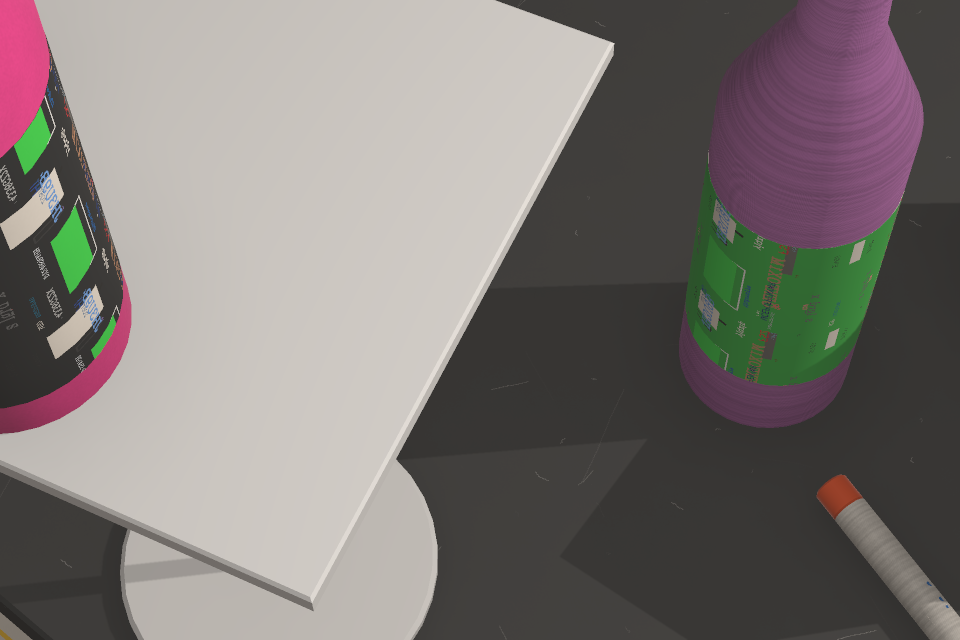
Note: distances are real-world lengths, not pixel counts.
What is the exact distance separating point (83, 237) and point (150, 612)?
0.35 metres

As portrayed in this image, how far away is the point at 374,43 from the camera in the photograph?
616mm

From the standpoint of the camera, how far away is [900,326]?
900 millimetres

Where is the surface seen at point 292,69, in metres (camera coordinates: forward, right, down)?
(0.612, -0.058, -0.077)

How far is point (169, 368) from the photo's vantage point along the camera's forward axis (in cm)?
56.0

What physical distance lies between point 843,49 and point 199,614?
0.36 metres

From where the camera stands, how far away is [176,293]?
0.57 m

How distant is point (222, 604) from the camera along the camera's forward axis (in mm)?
829

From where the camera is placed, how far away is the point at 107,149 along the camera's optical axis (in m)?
0.60

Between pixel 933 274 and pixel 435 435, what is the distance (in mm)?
242

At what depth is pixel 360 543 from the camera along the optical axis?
842 millimetres

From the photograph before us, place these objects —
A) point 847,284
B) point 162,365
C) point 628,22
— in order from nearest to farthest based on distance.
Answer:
point 162,365, point 847,284, point 628,22

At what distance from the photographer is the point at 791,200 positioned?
720 mm

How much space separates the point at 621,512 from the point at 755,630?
3.00 inches

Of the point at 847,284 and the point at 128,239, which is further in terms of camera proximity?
the point at 847,284

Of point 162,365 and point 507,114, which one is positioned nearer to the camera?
point 162,365

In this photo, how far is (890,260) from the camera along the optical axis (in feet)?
3.01

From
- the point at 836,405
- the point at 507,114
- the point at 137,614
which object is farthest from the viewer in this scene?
the point at 836,405

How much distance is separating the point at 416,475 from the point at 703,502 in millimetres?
125

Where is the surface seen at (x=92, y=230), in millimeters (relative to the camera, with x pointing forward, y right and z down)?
(516, -101, -23)

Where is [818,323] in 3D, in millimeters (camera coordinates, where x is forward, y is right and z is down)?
(796, 136, 1)

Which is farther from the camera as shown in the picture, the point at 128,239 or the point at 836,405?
the point at 836,405

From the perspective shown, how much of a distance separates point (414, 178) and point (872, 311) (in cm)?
37.2
